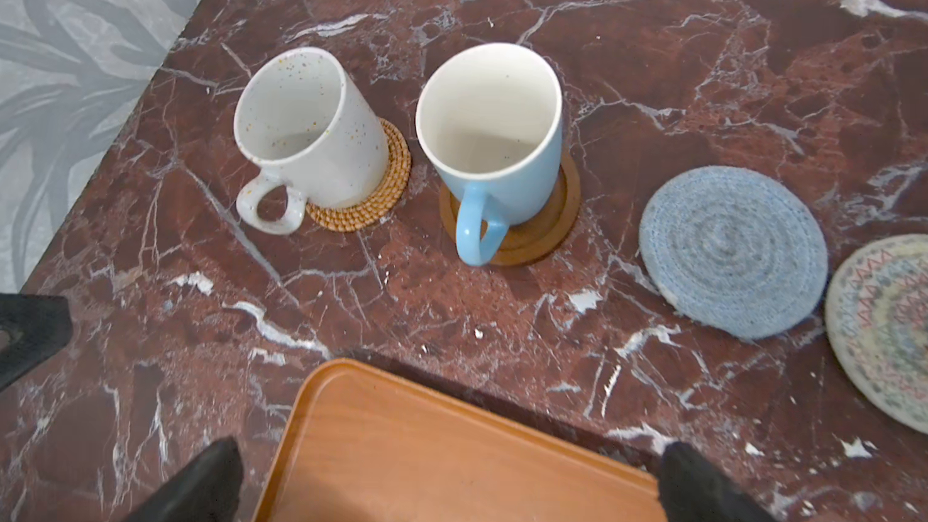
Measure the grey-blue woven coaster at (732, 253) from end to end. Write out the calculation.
Real size ≈ 10.5 cm
Endpoints: (704, 324), (764, 176)
Size in the image = √((764 − 704)² + (324 − 176)²) = 160 px
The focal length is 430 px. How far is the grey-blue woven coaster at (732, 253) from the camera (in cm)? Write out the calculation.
Distance from the camera = focal length × real size / size in the image = 430 × 10.5 / 160 = 28.2 cm
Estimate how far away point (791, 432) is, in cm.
24.3
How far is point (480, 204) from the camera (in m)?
0.233
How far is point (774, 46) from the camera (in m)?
0.322
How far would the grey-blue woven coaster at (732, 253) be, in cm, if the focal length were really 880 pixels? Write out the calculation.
Distance from the camera = focal length × real size / size in the image = 880 × 10.5 / 160 = 57.8 cm
